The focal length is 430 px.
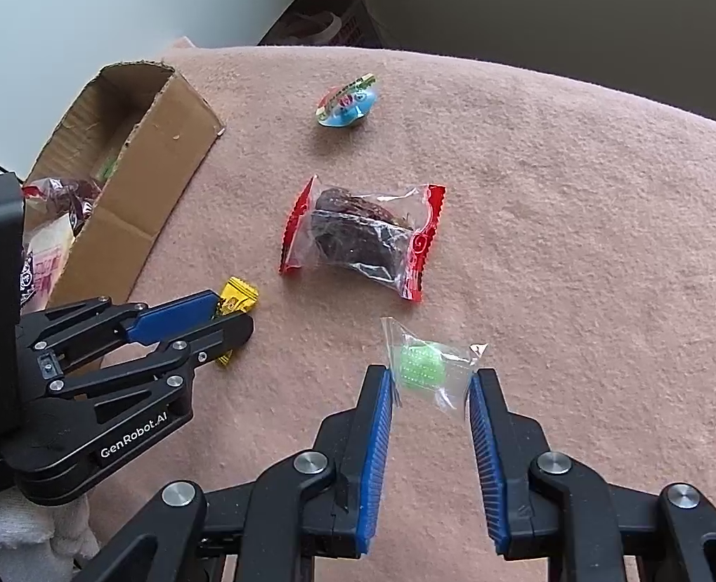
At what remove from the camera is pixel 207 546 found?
7.0cm

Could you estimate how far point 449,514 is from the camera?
0.169 meters

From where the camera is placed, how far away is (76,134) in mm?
328

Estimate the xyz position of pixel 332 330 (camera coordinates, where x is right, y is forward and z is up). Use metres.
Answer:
(-0.013, 0.215, -0.019)

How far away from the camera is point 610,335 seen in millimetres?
164

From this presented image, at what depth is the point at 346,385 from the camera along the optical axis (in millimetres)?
204

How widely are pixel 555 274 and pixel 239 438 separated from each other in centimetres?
17.8

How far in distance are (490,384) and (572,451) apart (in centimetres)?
8.4

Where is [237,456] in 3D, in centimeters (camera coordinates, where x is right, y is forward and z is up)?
(-6.6, 21.2, -8.7)

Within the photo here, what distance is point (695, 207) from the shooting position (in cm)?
16.1

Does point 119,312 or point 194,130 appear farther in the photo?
point 194,130

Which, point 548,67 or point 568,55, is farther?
point 548,67

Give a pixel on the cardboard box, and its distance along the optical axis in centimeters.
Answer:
(141, 192), 25.5 centimeters

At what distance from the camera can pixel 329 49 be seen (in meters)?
0.282

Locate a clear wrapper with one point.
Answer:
(419, 365)

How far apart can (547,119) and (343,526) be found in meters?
0.215

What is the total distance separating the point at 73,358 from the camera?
185 mm

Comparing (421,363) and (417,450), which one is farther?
(417,450)

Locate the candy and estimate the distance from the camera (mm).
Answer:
[236, 295], 233 mm

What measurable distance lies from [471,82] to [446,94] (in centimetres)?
1.7
